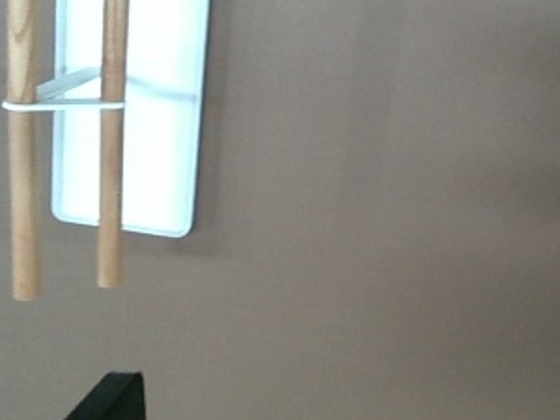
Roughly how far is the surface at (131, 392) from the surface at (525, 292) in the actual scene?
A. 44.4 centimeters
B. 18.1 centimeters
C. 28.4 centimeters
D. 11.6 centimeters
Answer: A.
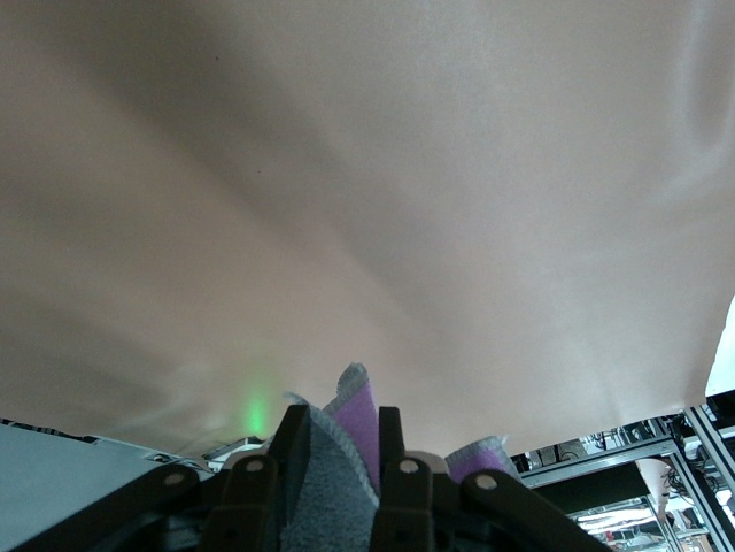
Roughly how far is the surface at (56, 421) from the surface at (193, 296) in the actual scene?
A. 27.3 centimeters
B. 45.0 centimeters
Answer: B.
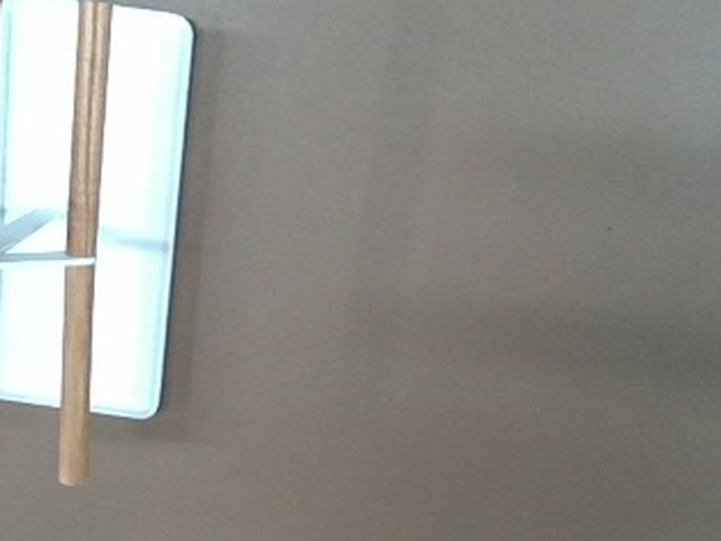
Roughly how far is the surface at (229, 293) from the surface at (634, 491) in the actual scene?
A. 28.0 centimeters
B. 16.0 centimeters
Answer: A.
